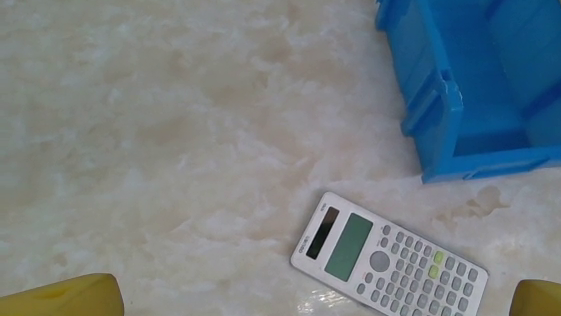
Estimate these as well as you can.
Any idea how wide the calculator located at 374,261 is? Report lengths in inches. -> 3.0 inches
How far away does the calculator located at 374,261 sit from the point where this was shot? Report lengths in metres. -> 0.355 metres
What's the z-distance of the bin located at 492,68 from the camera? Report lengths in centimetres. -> 45.5 centimetres
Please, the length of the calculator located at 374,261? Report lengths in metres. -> 0.169 metres
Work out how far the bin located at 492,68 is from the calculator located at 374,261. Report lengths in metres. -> 0.269 metres
